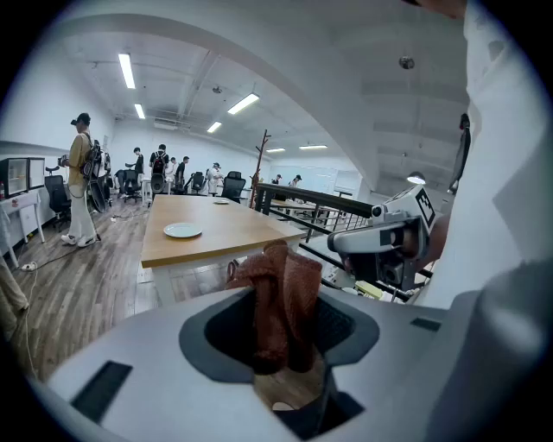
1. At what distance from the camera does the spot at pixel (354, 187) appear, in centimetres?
Roughly 448.7 cm.
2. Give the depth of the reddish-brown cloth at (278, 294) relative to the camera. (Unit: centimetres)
Roughly 9.6 cm.
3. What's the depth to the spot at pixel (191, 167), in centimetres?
Roughly 451.8 cm.
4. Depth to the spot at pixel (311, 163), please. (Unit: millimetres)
Roughly 5225 mm.
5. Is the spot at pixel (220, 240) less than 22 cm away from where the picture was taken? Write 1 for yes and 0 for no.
0
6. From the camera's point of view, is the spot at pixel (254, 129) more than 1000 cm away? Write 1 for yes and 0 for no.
0
